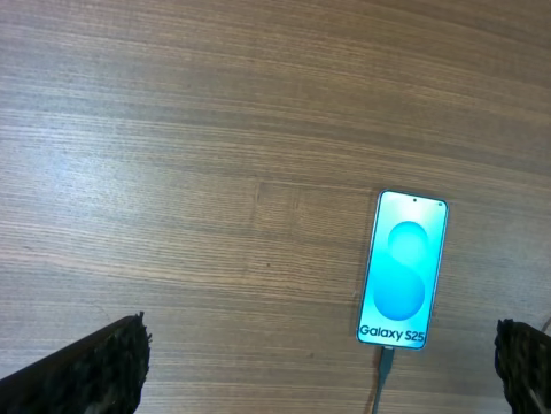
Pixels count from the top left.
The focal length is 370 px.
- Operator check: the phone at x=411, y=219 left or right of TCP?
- Right for the phone at x=411, y=219.
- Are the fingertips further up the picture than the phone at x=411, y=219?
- No.
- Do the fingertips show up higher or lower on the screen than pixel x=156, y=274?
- In the picture, the fingertips appear lower than pixel x=156, y=274.
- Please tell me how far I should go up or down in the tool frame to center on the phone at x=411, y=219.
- The gripper should go 0.094 m down.
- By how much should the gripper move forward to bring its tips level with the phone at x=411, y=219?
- I'd say 0.245 m.
